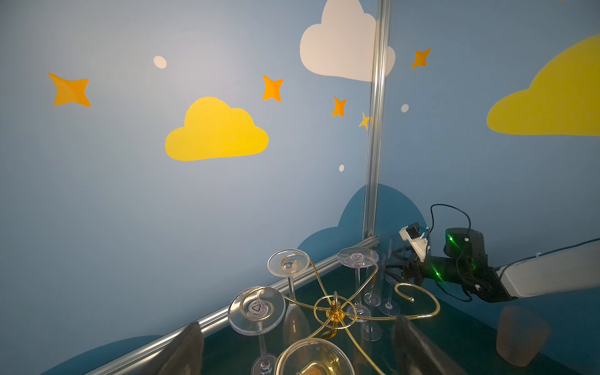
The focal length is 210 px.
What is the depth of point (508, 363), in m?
0.51
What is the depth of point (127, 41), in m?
0.37
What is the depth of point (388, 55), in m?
0.70
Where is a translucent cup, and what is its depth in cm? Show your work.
Position in the image: (519, 334)
Endpoints: (502, 358), (533, 312)
Span in the image = √((533 − 502)² + (358 − 312)²) = 55 px
Real span ≈ 12.8 cm
Distance = focal length × real span ÷ span in the image = 210 × 12.8 ÷ 55 = 48.9 cm
